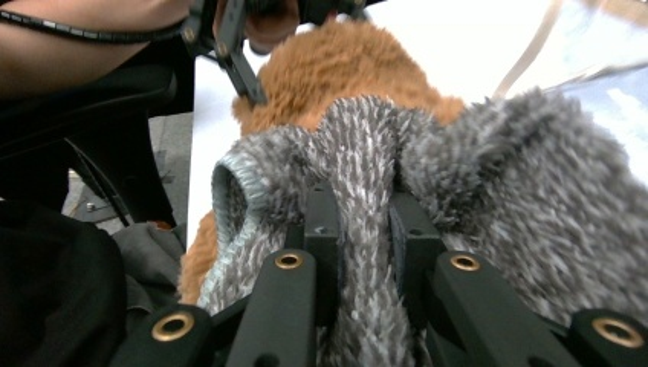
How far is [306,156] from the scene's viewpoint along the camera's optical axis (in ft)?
0.374

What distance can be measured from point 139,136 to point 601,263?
512 mm

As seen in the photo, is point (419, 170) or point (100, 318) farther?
point (100, 318)

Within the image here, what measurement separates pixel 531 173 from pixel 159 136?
1.783 m

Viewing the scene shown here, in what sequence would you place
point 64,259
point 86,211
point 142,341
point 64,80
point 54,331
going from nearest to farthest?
point 142,341 → point 54,331 → point 64,259 → point 64,80 → point 86,211

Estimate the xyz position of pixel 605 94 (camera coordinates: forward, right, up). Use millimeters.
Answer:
(301, 258, 82)

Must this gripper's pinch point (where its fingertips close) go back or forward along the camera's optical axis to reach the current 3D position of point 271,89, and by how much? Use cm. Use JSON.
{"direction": "forward", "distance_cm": 7.8}

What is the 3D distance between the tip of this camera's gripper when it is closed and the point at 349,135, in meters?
0.023

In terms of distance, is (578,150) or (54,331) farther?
(54,331)

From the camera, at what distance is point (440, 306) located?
0.214 feet

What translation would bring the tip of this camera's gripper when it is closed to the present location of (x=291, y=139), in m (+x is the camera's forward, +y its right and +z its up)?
(0.003, -0.020, 0.022)

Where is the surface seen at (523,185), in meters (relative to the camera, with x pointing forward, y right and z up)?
(0.091, 0.055, -0.001)

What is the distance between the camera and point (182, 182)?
137.0cm

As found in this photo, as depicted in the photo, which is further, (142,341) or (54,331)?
(54,331)

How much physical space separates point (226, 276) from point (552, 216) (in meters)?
0.087

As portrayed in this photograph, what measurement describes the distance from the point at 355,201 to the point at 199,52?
7.19 inches

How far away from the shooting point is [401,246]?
0.254 feet

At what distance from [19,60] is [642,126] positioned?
56.4cm

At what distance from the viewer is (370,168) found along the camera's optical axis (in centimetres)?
9.8

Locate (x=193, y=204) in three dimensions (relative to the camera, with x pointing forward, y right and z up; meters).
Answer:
(0.303, -0.119, -0.019)

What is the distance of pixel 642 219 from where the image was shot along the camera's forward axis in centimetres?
7.7

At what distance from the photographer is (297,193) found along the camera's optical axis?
104mm

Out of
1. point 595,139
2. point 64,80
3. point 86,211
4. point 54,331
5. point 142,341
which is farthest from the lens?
point 86,211

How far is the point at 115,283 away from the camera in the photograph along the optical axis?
0.983 ft

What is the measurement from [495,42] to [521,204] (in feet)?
1.252

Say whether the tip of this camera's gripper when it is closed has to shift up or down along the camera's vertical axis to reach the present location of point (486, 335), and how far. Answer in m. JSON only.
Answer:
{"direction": "down", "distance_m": 0.017}

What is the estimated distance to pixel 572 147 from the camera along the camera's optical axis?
86mm
